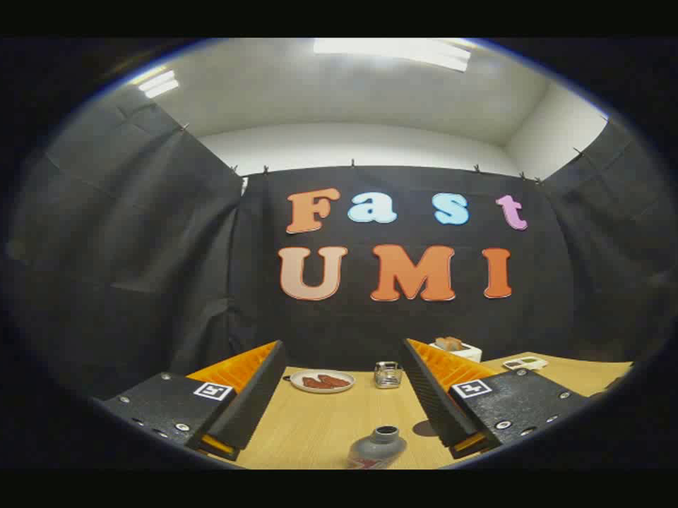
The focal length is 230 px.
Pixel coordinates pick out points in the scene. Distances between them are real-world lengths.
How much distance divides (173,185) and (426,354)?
43.82 inches

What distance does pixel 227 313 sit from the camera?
3.347 ft

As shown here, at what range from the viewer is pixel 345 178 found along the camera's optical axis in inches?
47.41

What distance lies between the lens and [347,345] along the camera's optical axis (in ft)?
3.032

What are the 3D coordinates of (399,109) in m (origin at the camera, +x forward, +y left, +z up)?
(1.800, -0.598, 1.658)

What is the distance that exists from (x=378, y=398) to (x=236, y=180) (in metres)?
1.397

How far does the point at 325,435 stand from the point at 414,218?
1.032m

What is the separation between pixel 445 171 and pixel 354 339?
1.105 meters

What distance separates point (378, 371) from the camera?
2.127 ft

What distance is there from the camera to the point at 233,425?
0.177ft

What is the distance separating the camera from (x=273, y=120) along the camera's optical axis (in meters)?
1.949

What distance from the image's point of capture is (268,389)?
9.7 centimetres

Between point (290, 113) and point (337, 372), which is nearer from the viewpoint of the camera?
point (337, 372)

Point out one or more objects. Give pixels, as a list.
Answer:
- bottle [377, 447]

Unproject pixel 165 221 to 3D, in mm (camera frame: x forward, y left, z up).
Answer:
(764, 726, 168)

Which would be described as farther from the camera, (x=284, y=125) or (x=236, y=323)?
(x=284, y=125)

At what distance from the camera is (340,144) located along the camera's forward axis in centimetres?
186.3

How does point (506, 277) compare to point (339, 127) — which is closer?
point (506, 277)
